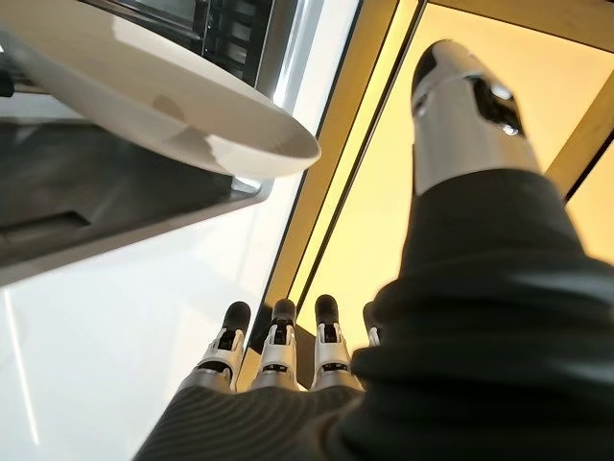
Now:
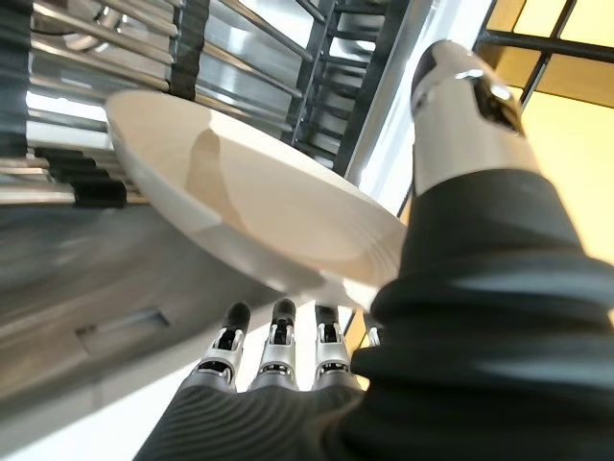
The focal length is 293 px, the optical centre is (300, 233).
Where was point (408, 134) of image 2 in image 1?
[314, 45]
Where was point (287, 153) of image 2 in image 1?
[193, 62]
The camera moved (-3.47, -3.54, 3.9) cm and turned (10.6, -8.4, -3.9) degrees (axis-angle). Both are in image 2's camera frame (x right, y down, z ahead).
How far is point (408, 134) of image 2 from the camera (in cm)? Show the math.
In image 1: (314, 45)
Lens distortion: small
Corrected for the turn = (314, 45) rotated by (-10.6, 8.4, 3.9) degrees = (365, 114)
Parallax in x = 365 - 408 = -43 px
Pixels from centre = 365 - 300 = 65 px
Depth = (focal length * move right - pixels from centre * move ahead) / parallax = (293 * (-3.47) - 65 * 3.9) / (-43) = (-1016.71 - 253.5) / (-43) = -1270.21 / (-43) = 29.5 cm
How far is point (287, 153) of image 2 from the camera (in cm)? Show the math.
In image 1: (193, 62)
Lens distortion: small
Corrected for the turn = (193, 62) rotated by (-10.6, 8.4, 3.9) degrees = (255, 128)
Parallax in x = 255 - 287 = -32 px
Pixels from centre = 255 - 300 = -45 px
Depth = (focal length * move right - pixels from centre * move ahead) / parallax = (293 * (-3.47) - (-45) * 3.9) / (-32) = (-1016.71 - (-175.5)) / (-32) = -841.21 / (-32) = 26.3 cm
